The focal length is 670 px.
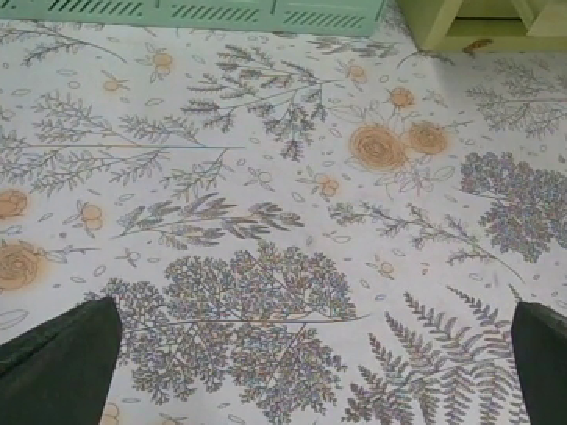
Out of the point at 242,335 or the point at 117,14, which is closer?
the point at 242,335

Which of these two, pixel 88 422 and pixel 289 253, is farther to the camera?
pixel 289 253

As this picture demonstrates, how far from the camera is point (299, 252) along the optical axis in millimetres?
399

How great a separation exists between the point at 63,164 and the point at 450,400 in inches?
10.27

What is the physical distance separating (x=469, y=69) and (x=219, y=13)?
0.197 metres

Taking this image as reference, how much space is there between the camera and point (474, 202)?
448 millimetres

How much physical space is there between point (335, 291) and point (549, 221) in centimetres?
17.0

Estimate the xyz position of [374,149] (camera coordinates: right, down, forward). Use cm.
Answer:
(6.2, -4.3, 45.7)

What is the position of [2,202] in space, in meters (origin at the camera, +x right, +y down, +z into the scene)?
(-0.155, -0.005, 0.381)

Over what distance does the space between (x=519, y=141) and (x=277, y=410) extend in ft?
0.906

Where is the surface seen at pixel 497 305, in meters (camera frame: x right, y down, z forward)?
(0.133, 0.057, 0.406)

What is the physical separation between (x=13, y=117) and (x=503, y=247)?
317mm

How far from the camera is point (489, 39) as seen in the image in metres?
0.523

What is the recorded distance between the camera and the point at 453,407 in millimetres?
364

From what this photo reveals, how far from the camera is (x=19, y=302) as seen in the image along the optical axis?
0.351 meters

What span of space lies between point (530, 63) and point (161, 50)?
29.5cm

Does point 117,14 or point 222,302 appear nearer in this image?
point 222,302

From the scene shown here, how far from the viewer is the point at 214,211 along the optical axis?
404 millimetres

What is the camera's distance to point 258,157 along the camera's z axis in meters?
0.434

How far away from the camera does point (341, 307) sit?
0.384 m

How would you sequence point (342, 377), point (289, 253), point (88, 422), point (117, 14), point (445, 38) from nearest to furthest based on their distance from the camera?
point (88, 422) → point (342, 377) → point (289, 253) → point (117, 14) → point (445, 38)

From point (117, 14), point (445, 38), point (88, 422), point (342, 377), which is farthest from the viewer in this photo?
point (445, 38)

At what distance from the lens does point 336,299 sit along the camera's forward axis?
387 mm
